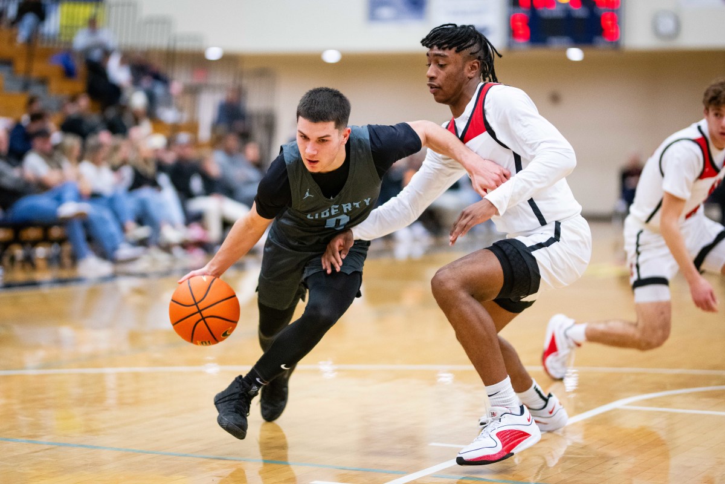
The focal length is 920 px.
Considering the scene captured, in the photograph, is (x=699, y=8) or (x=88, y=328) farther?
(x=699, y=8)

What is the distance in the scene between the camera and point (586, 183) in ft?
81.3

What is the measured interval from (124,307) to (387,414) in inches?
185

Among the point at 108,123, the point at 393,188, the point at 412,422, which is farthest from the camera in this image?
the point at 393,188

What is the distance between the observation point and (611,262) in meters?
14.1

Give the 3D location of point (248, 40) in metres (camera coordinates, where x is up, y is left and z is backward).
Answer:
(4.79, 2.73, -21.97)

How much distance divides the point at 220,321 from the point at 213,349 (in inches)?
99.7

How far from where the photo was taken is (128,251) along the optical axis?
12.0m

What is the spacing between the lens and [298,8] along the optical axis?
2169 centimetres

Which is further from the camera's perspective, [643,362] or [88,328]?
[88,328]

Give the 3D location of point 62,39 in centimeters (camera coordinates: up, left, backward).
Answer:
(410, 607, -1866)

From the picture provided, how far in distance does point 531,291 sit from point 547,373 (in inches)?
75.8

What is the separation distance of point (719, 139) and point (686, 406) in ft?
4.91

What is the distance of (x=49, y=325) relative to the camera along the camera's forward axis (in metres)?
7.75

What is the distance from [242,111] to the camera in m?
19.7

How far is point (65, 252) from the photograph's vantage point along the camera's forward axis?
12.9m

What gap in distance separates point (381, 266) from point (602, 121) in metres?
13.2

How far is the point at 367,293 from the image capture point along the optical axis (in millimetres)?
10102

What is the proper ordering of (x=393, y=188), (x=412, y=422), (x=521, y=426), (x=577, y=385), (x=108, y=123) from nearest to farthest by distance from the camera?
(x=521, y=426)
(x=412, y=422)
(x=577, y=385)
(x=108, y=123)
(x=393, y=188)

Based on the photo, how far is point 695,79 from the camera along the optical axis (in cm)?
2372

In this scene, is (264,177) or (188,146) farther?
(188,146)

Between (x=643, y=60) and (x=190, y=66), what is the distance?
1161cm

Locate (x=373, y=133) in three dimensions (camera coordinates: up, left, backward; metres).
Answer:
(0.49, -0.05, -4.19)
